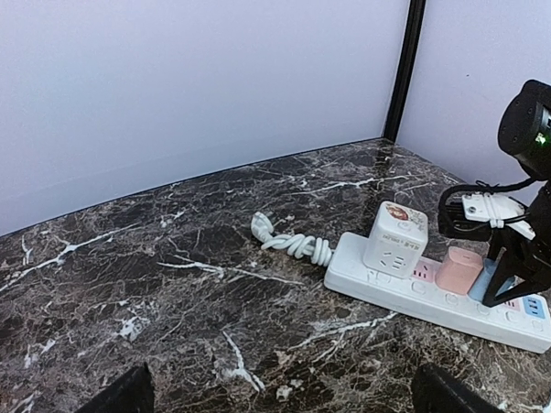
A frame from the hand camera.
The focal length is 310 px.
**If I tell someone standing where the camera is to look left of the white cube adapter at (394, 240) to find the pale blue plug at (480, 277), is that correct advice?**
No

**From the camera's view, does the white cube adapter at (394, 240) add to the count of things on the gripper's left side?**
No

